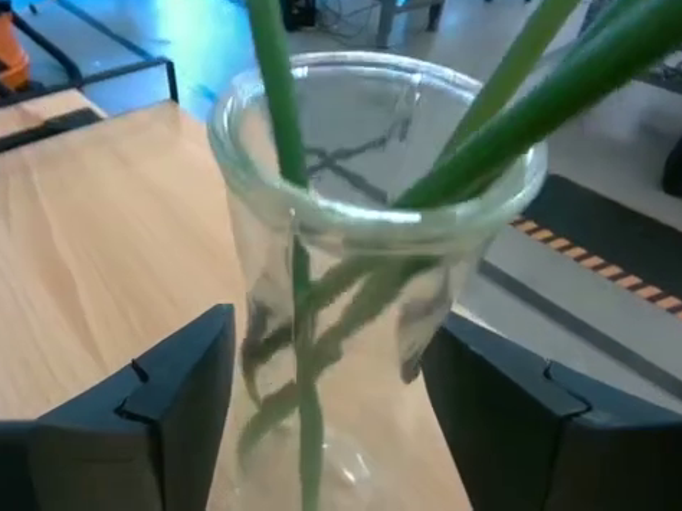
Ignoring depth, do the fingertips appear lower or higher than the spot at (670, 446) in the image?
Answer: higher
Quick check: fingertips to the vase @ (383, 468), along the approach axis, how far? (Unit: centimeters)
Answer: 3.4 centimeters
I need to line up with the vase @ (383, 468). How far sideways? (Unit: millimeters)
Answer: right by 22 millimeters
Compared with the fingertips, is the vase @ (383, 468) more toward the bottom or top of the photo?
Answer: bottom
